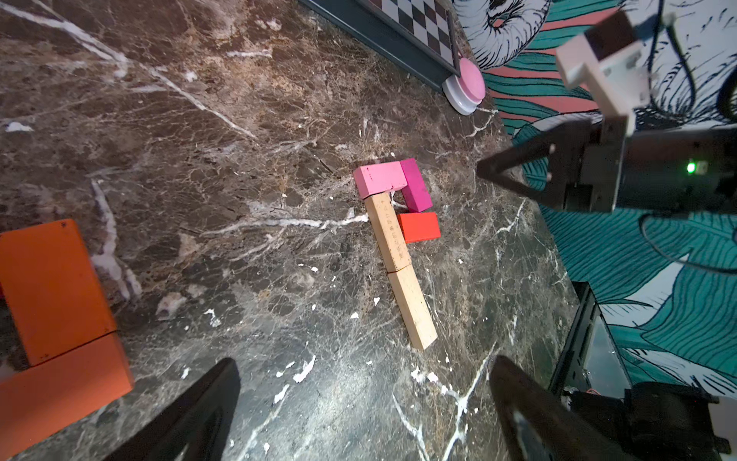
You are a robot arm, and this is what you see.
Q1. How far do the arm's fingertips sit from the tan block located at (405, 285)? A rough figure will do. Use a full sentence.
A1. Distance from the claw tips to the tan block located at (405, 285) is estimated at 169 mm.

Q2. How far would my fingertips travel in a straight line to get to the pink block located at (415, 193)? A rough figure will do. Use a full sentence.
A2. Right now, the pink block located at (415, 193) is 230 mm from the gripper tips.

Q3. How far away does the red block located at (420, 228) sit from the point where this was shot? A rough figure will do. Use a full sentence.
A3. From the look of it, the red block located at (420, 228) is 290 mm from the camera.

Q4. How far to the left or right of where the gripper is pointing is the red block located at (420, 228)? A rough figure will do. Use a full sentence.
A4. Laterally, the red block located at (420, 228) lies away from the gripper tips by 66 mm right.

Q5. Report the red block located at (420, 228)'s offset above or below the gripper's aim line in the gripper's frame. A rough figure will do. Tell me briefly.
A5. Shift 47 mm down.

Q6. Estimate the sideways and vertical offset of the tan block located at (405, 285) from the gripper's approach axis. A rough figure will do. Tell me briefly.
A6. Move 43 mm right and 80 mm down.

